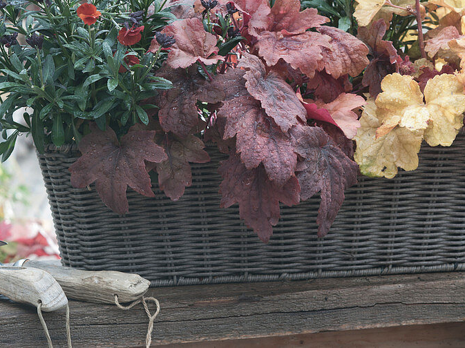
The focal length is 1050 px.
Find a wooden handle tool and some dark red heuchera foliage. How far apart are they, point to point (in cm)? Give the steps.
Wooden handle tool: pixel (93, 283), depth ≈ 101.9 cm
Dark red heuchera foliage: pixel (242, 105), depth ≈ 96.8 cm
Difference in the image plane ≈ 22.7 cm
Depth difference = 101.9 − 96.8 = 5.1 cm
Straight-line distance = √(difference in the image plane² + depth difference²) = √(22.7² + 5.1²) = 23.3 cm
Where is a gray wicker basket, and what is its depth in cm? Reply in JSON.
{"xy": [293, 250], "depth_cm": 105.2}
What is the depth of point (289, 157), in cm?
95.5
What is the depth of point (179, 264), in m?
1.062
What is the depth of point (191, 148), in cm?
99.2
